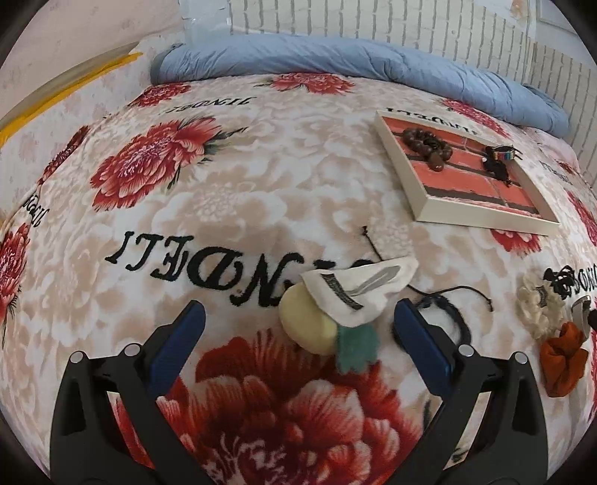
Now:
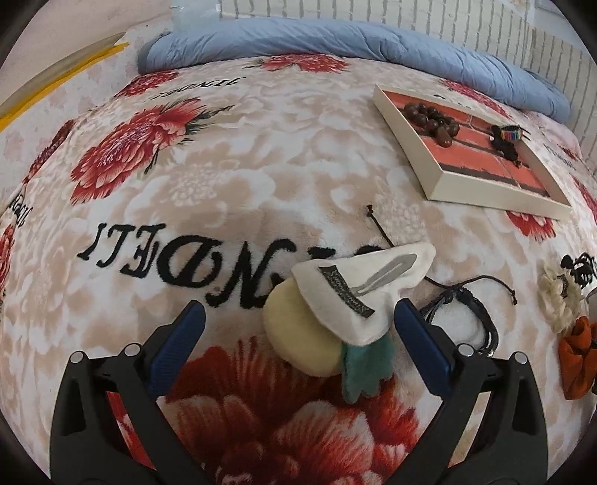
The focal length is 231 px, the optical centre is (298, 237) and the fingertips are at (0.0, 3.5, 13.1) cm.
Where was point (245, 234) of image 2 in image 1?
[262, 247]
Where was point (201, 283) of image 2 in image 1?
[226, 286]
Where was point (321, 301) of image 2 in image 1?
[324, 300]
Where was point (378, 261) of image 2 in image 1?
[369, 271]
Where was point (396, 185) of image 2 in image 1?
[389, 207]
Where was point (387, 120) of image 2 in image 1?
[386, 146]
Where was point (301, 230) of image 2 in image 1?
[308, 246]
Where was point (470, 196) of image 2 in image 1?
[455, 217]
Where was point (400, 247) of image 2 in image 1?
[388, 261]
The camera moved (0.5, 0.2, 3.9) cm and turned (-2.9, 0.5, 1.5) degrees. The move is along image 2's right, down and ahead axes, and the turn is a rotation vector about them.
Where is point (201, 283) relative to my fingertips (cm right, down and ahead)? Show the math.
In image 1: (226, 286)
Lens distortion: too large to triangulate
Depth by eye ≈ 14.2 cm
Right of the camera ≈ -6.5 cm
Down from the camera ≈ 3.1 cm
Offset = (right, down, depth) − fingertips = (-6.5, 3.1, 14.2) − (0.0, 3.5, 13.1) = (-6.5, -0.4, 1.1) cm
Between the fingers? no
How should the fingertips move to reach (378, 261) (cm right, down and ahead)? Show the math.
In image 1: (369, 271)
Lens distortion: small
Without the rotation = (369, 271) rotated by (2.9, -0.5, -1.5) degrees = (367, 257)
Parallax in x = 367 − 378 = -11 px
Pixels from centre = 367 − 298 = 69 px
Depth = (focal length × move right − pixels from centre × move ahead) / parallax = (231 × 0.5 − 69 × 3.9) / (-11) = (115.5 − 269.1) / (-11) = -153.6 / (-11) = 14.0 cm
Right of the camera ≈ 5.0 cm
Down from the camera ≈ 1.5 cm
Offset = (right, down, depth) − fingertips = (5.0, 1.5, 14.0) − (0.0, 3.5, 13.1) = (5.0, -2.0, 0.9) cm
Between the fingers? no
